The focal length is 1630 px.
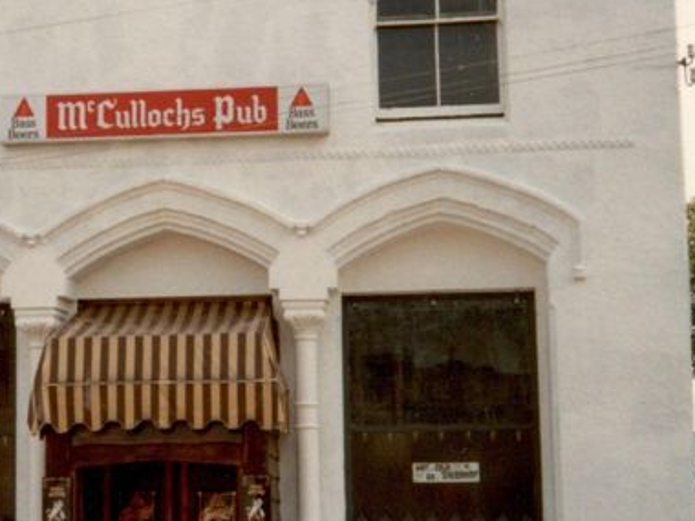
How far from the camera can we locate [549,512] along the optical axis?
14.2 m

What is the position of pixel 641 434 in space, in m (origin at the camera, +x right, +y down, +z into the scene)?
(2.47, 1.47, 14.05)

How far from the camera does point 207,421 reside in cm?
1323

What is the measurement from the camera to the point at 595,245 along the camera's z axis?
46.8 ft

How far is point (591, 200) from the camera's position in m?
14.3

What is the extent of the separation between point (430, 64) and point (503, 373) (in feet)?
9.33

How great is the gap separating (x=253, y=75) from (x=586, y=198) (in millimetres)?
3113

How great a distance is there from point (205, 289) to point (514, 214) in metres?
2.82

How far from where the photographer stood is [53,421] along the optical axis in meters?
13.3

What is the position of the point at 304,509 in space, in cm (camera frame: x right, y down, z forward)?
(-37, 214, 1410)

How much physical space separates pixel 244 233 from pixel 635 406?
3663 mm

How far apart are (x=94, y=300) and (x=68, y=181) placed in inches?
43.5

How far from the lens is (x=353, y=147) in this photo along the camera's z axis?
14459mm

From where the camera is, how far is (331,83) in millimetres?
14556

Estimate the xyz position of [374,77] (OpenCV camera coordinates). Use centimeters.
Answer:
(23, -164, 1466)

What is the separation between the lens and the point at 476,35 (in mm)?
14846

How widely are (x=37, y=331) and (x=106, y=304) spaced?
2.34 ft

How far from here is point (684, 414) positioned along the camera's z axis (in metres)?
14.0
